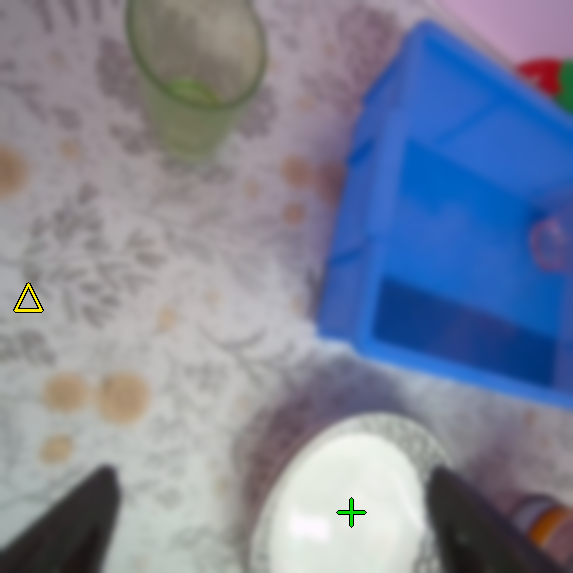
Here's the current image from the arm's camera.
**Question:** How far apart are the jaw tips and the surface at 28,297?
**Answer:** 0.239m.

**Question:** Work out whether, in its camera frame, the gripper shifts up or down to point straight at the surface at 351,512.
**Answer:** Down.

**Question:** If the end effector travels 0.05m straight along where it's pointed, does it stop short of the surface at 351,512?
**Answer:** Yep.

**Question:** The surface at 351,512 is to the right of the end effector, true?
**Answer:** Yep.

